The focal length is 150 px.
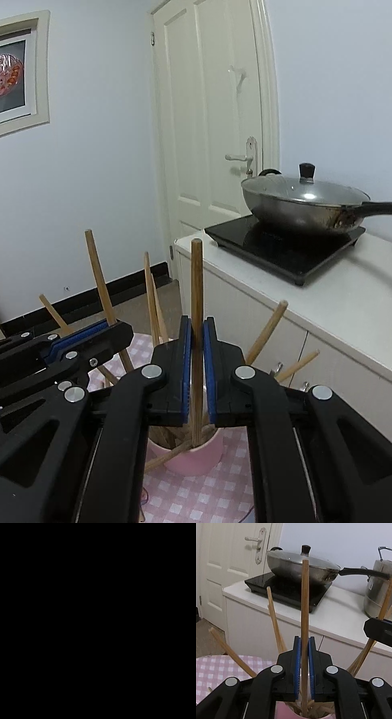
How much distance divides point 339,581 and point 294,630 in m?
0.51

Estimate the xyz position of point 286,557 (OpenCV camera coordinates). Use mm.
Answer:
(-26, -212, 469)

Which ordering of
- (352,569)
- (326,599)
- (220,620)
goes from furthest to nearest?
(220,620)
(326,599)
(352,569)

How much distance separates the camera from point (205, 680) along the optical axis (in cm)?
26.2

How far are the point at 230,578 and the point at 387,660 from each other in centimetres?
117.5

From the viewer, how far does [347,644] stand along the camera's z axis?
1.321 feet

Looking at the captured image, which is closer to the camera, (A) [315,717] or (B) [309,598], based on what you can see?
(A) [315,717]

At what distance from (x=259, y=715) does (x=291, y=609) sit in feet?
1.41

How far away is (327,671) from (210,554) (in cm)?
140.1

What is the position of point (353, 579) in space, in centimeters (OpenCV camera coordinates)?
(34.0, -23.0, 76.7)

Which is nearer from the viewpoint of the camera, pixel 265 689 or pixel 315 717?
pixel 265 689

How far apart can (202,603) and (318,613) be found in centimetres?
143.9

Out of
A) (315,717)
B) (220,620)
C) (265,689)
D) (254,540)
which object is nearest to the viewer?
(265,689)

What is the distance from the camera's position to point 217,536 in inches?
37.98

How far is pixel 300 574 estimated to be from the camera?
0.49m

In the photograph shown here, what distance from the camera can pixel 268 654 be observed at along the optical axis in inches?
21.20

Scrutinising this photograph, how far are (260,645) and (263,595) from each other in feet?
0.60

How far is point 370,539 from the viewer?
623mm

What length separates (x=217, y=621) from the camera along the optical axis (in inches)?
55.88

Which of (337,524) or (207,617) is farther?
(207,617)

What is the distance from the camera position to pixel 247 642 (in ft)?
1.83

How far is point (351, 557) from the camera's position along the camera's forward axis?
0.71 meters

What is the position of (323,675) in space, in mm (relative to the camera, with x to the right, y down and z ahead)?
(16, 32, 81)
